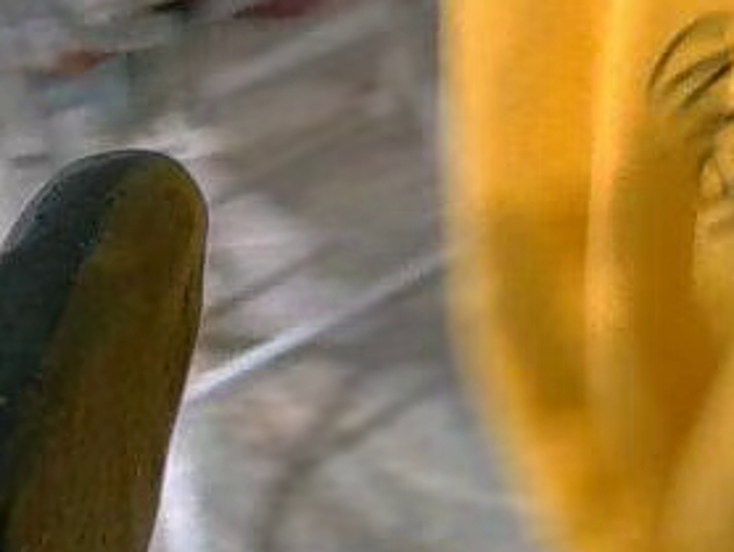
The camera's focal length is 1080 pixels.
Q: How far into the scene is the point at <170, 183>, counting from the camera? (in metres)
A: 0.095 m.
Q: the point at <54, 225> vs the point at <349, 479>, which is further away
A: The point at <349, 479>.
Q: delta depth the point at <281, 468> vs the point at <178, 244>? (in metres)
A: 0.940 m.
